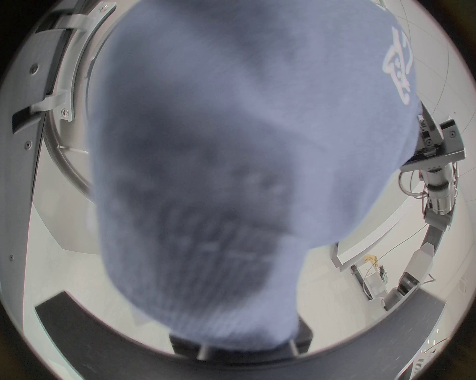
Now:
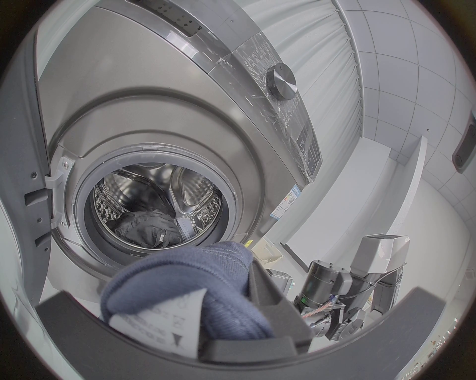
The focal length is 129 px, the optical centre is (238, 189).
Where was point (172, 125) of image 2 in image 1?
out of view
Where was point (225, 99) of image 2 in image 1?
out of view
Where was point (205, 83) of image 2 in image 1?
out of view
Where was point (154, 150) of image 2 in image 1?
out of view
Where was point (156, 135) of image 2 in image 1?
out of view
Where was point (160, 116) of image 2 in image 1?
out of view
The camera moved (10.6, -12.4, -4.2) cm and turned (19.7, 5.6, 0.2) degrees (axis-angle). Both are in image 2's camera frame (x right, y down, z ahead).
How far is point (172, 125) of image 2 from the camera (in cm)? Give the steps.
Match in image 1: out of view, so can't triangulate
Depth ≈ 14.3 cm
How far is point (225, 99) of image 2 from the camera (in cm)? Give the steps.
Match in image 1: out of view, so can't triangulate
Depth ≈ 14.5 cm
